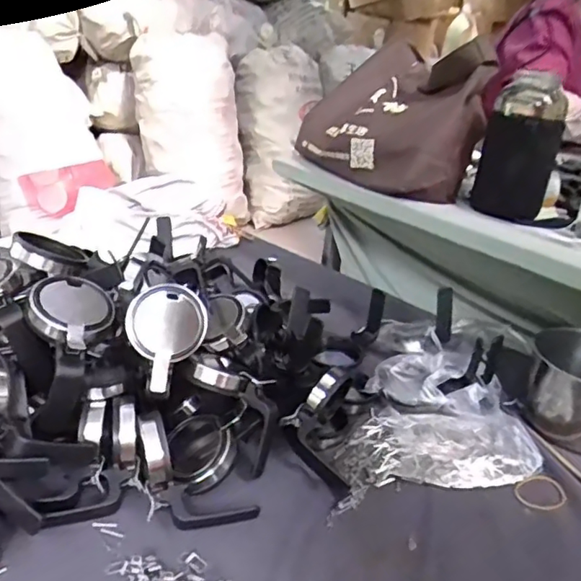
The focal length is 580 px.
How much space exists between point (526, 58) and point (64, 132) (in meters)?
1.61

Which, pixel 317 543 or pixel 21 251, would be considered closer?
pixel 317 543

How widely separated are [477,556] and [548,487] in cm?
11.2

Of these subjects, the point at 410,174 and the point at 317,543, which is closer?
the point at 317,543

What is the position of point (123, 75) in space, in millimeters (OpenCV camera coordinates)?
(-684, -882, 2372)

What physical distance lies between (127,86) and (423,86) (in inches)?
73.10

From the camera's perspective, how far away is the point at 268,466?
0.55 metres

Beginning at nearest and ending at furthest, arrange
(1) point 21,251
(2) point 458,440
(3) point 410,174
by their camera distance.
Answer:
(1) point 21,251 < (2) point 458,440 < (3) point 410,174

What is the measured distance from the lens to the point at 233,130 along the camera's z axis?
7.671 ft

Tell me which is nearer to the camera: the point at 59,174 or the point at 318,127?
the point at 318,127

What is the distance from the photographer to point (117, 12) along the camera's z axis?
2.24 m

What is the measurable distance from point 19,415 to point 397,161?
532 millimetres

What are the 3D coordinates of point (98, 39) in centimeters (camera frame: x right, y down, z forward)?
(-75.8, -99.1, 228.3)

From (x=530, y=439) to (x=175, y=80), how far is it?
201.1 centimetres

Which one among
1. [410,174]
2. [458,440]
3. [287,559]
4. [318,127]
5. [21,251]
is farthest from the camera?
[318,127]

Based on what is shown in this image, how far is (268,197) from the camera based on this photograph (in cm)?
258.9

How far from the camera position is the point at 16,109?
1946 mm

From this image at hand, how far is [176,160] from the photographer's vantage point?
2330 mm

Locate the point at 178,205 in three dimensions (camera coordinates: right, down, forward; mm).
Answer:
(-205, -157, 1061)

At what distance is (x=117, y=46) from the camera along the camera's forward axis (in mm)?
2316

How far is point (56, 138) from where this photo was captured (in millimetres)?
2107

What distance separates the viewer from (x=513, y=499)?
21.62 inches

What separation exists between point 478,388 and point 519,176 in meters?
0.28
